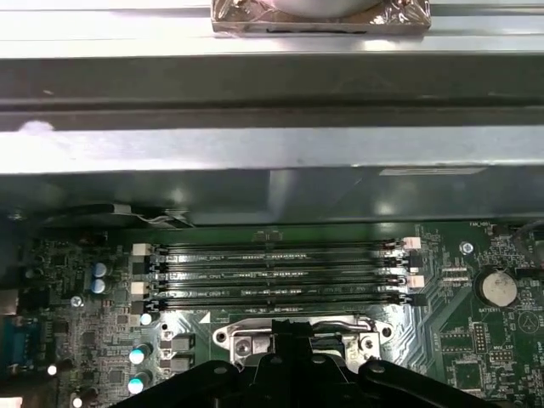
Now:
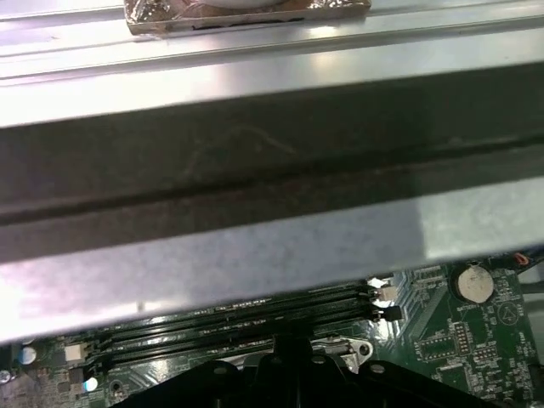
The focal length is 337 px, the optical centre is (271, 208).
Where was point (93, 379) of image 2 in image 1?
[148, 315]
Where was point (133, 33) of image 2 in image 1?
[214, 30]
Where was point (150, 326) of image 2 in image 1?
[201, 280]
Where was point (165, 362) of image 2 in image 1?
[209, 312]
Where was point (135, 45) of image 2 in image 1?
[215, 40]
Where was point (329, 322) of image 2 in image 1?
[357, 301]
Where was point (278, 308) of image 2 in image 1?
[313, 281]
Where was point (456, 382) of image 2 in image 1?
[469, 377]
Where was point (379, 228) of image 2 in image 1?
[443, 140]
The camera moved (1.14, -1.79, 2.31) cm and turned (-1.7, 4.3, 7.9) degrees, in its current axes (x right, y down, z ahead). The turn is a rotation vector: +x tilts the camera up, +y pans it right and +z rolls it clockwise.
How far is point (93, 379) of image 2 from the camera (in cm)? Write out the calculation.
In image 1: (148, 315)
Lens distortion: small
Corrected for the turn = (148, 315) rotated by (1.7, -4.3, -7.9) degrees = (136, 325)
Shift in y = 325 - 379 = -54 px
Pixels from centre = 325 - 208 = 117 px
Depth = (focal length * move down - pixels from centre * move ahead) / shift = (337 * (-1.79) - 117 * 2.31) / (-54) = (-603.23 - 270.27) / (-54) = -873.5 / (-54) = 16.2 cm
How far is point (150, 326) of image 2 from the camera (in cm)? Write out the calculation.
In image 1: (201, 280)
Lens distortion: small
Corrected for the turn = (201, 280) rotated by (1.7, -4.3, -7.9) degrees = (185, 282)
Shift in y = 282 - 326 = -44 px
Pixels from centre = 282 - 208 = 74 px
Depth = (focal length * move down - pixels from centre * move ahead) / shift = (337 * (-1.79) - 74 * 2.31) / (-44) = (-603.23 - 170.94) / (-44) = -774.17 / (-44) = 17.6 cm
